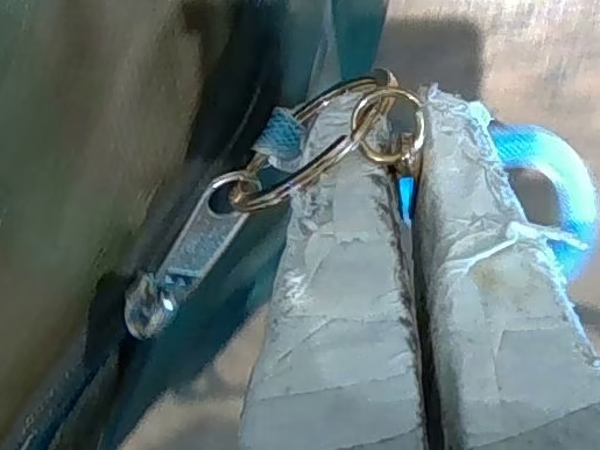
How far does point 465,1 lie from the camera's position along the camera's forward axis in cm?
26.0

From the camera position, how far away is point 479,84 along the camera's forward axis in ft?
0.883

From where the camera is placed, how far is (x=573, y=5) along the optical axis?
25.4 cm

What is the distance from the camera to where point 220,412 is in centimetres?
33.3

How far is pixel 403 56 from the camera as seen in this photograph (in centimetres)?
26.9
